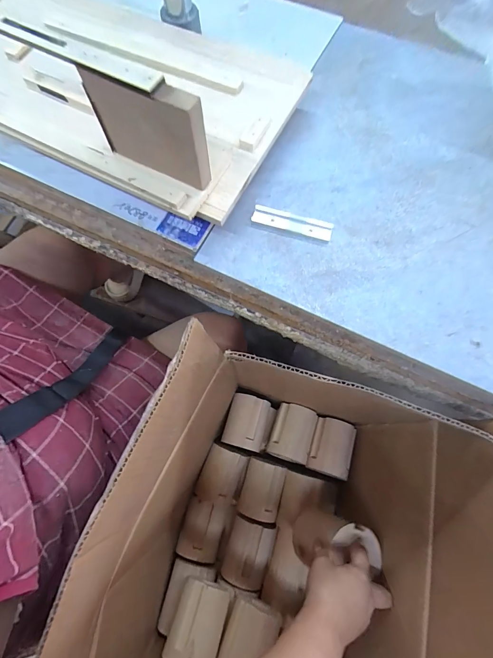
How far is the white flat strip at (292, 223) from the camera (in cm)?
31.7
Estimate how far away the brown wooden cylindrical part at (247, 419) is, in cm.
66.7
